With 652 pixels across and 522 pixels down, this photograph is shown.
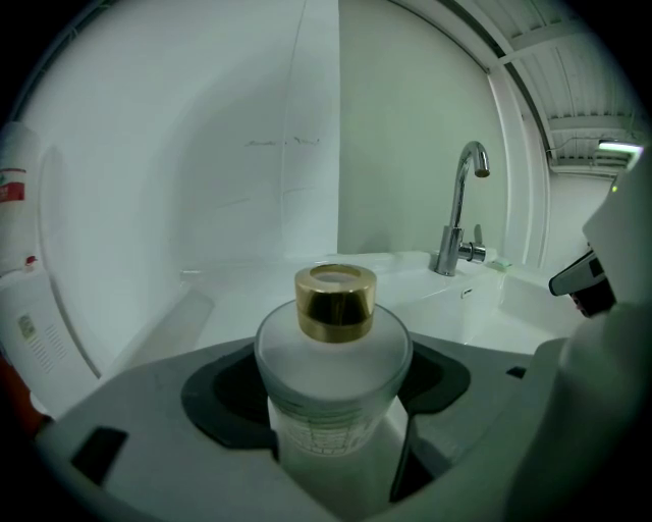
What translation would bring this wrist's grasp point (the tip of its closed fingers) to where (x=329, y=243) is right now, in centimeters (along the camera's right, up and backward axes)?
(-0.3, 8.2, -15.8)

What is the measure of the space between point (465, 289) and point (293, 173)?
15.79 inches

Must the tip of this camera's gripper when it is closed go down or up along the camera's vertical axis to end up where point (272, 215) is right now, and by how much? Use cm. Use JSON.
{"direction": "up", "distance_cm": 12.4}

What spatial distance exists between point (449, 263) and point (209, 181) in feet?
1.596

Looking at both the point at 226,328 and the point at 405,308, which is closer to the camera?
the point at 226,328

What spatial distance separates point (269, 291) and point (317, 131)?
0.895ft

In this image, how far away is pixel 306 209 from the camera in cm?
24.4

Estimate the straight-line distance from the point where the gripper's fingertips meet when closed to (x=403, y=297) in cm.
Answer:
16.2

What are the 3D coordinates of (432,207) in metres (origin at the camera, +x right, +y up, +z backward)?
(0.388, 0.192, -0.486)

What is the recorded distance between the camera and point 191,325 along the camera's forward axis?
0.469ft

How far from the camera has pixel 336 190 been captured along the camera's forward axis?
24.8 centimetres

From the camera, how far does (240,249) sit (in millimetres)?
232

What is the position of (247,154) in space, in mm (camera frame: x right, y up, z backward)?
(-125, 166, -199)

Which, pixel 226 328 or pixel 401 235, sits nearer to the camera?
pixel 226 328

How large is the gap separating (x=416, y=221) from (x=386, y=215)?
12.8 centimetres

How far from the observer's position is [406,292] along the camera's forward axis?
9.41 inches

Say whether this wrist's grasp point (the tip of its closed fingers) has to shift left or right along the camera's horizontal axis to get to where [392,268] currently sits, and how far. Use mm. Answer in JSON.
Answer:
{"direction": "right", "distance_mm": 124}

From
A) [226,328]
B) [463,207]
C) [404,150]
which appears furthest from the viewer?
[404,150]

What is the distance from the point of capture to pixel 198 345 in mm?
121

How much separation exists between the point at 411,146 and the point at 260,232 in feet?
1.807

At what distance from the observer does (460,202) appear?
256 millimetres

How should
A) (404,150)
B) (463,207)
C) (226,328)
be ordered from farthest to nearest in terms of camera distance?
(404,150) > (463,207) > (226,328)

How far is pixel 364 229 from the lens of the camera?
1.426 feet

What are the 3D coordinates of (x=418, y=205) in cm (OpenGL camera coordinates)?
(31.3, 18.6, -46.7)

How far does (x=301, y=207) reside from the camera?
0.241 m

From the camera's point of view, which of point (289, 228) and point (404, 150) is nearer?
point (289, 228)

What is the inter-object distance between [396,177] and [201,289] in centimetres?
56.1
